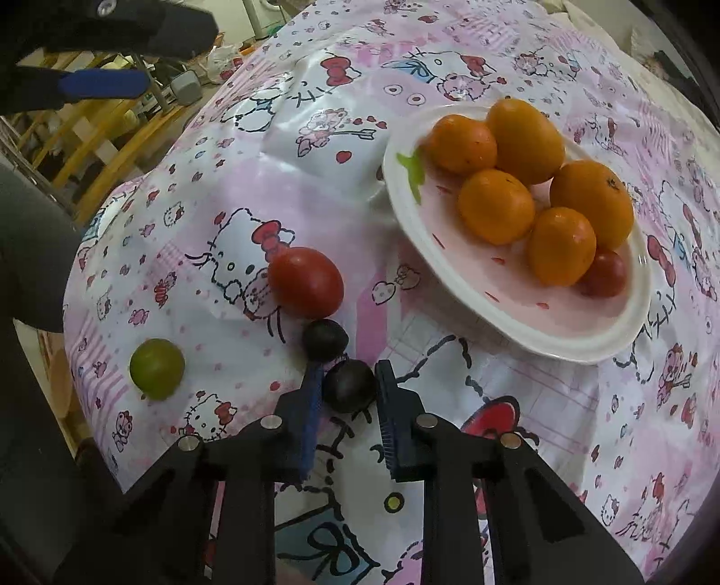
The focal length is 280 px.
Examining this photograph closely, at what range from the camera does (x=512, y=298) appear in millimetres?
125

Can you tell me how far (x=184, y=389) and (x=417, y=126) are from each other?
0.685ft

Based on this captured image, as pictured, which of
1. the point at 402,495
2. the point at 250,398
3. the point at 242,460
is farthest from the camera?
the point at 250,398

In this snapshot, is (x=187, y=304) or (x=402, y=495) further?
(x=187, y=304)

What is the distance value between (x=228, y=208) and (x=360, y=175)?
8.2 centimetres

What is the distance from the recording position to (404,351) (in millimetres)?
128

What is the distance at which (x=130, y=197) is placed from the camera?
0.171 metres

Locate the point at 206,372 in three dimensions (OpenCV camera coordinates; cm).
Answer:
(-7.4, 3.8, 12.8)

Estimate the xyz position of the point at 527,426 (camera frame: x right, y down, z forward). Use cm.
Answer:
(8.6, 6.1, 10.2)

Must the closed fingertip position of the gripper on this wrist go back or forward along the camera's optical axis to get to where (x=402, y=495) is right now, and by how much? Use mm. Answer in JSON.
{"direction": "back", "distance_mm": 31}

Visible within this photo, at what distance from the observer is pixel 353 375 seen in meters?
0.114

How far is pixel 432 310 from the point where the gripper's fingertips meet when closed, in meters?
0.051

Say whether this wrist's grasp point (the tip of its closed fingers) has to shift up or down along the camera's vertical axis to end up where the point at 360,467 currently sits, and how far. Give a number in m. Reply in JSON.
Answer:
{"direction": "down", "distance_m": 0.038}

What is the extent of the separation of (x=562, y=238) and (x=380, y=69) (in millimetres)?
214

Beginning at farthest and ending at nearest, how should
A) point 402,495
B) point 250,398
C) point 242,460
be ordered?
point 250,398 > point 402,495 > point 242,460

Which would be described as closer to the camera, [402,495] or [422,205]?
[402,495]

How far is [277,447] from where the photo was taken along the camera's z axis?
0.229 ft

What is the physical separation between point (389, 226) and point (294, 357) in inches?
3.32

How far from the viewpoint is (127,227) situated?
152mm

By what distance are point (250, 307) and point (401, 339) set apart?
0.078m

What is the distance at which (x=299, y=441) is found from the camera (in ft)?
0.237

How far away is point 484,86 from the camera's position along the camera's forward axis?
17.9cm

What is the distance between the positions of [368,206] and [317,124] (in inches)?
3.09

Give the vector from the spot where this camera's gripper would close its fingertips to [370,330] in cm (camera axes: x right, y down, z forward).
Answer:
(0.9, -2.1, 0.4)

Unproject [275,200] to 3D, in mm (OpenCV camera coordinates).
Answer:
(-44, -59, 155)

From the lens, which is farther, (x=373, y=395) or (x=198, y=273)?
(x=198, y=273)

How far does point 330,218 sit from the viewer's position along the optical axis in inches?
5.98
